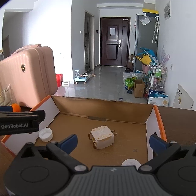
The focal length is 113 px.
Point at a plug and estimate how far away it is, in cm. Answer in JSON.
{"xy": [102, 137], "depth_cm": 23.7}
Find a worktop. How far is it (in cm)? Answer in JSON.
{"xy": [189, 135], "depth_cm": 28.0}
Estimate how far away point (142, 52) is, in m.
2.318
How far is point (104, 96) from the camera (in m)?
2.208
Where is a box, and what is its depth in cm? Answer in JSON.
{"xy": [156, 119], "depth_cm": 24.6}
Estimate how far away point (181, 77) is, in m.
1.097
